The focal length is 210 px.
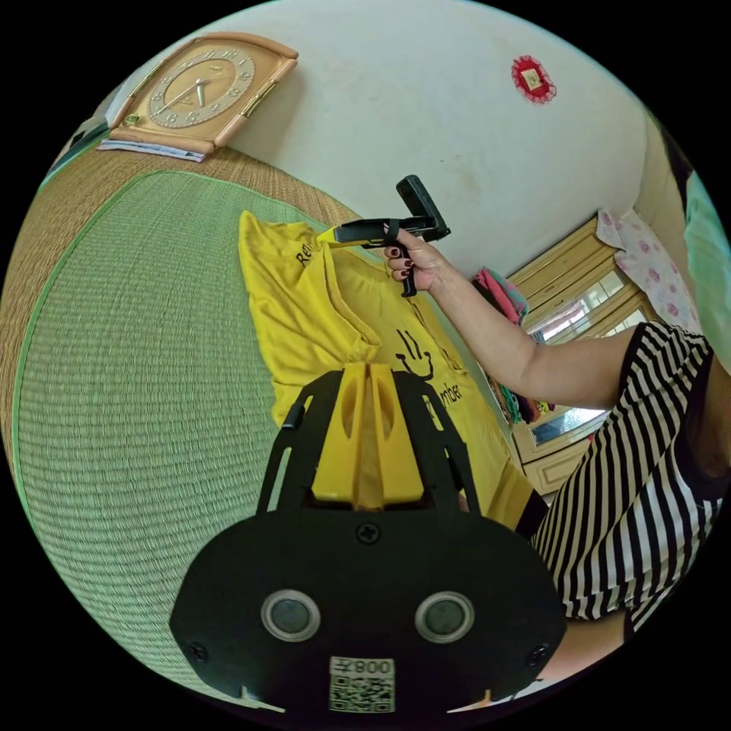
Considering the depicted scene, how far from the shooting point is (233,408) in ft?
0.51

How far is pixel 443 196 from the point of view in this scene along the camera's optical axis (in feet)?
2.34

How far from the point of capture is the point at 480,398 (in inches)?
24.91

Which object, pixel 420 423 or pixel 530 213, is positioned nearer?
pixel 420 423

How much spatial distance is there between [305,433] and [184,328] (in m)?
0.17

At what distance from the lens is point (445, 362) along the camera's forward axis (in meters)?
0.55

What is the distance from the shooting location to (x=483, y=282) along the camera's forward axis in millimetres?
1267

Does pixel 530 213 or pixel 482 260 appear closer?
pixel 530 213

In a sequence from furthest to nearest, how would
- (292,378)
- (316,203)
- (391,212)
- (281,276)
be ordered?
(391,212)
(316,203)
(281,276)
(292,378)

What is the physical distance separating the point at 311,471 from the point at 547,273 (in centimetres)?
208.7

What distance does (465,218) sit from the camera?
2.824 feet

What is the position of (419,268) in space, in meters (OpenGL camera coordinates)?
(0.081, 0.162, -0.312)

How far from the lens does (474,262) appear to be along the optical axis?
1238mm

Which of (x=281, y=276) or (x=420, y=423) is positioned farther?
(x=281, y=276)

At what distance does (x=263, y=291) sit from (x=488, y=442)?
0.61m

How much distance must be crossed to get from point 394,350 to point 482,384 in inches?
21.94

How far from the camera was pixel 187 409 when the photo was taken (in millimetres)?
126

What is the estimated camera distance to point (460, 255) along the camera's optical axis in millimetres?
1140

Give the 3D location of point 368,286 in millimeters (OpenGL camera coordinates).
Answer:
(-1, 173, -420)

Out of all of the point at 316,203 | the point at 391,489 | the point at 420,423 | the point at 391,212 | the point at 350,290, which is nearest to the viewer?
the point at 391,489

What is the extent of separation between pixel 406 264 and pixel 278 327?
0.22 metres

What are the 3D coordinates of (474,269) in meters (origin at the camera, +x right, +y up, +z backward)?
(0.750, 0.718, -1.318)

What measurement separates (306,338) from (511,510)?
1.977ft
